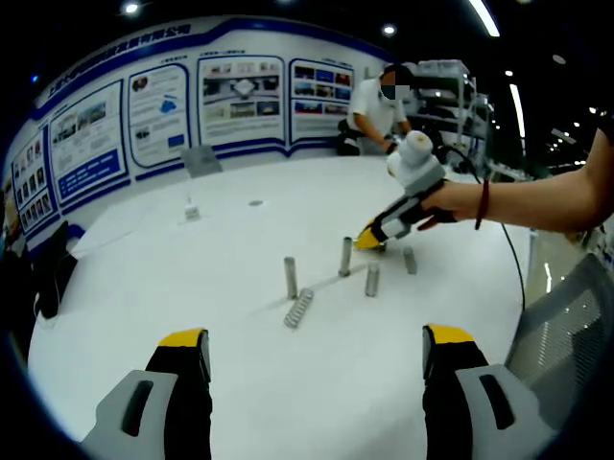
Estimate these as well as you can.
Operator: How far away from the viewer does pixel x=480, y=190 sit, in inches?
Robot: It's 7.4 inches away.
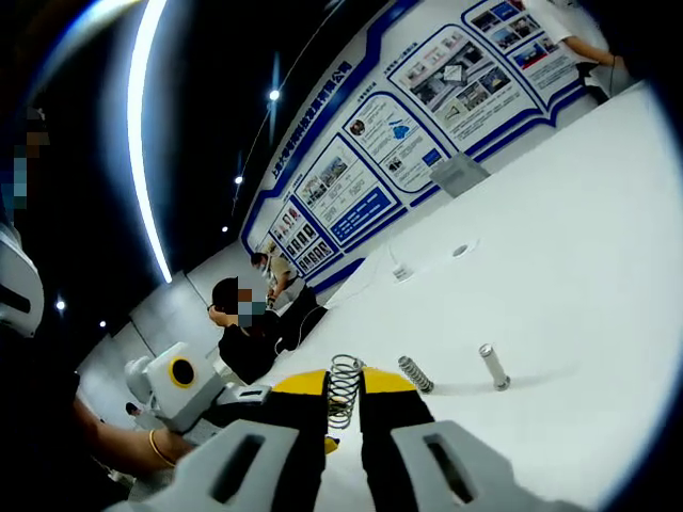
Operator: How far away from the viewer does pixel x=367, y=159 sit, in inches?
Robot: It's 88.1 inches away.
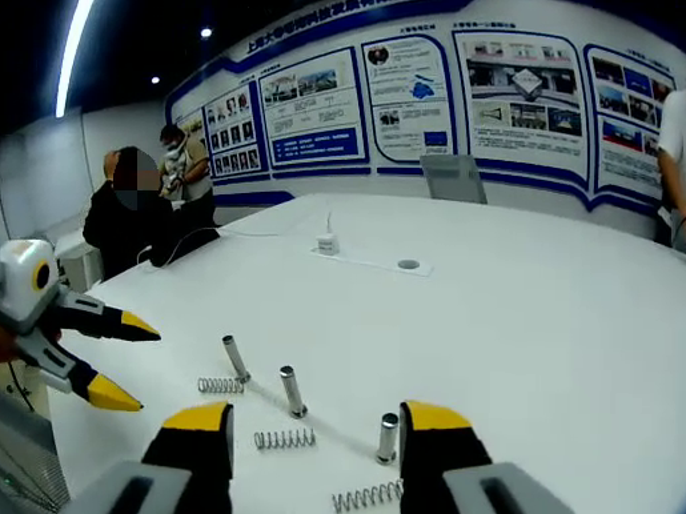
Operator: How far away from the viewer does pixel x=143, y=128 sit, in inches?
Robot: It's 134.0 inches away.
